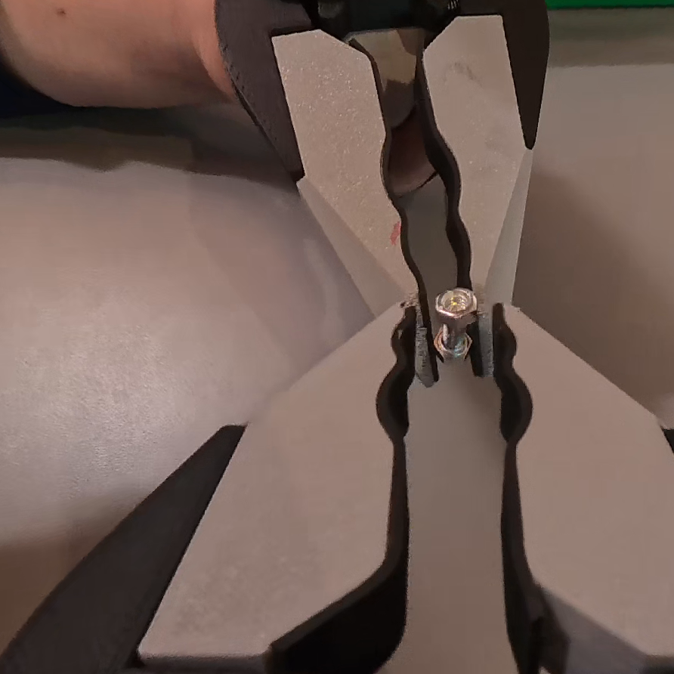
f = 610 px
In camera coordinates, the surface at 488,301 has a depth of 6.2 in.
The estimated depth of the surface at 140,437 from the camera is 10.6 in.
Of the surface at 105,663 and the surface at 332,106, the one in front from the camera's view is the surface at 105,663.
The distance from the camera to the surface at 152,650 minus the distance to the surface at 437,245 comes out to -8.9 in.
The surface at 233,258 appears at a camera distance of 11.9 in.
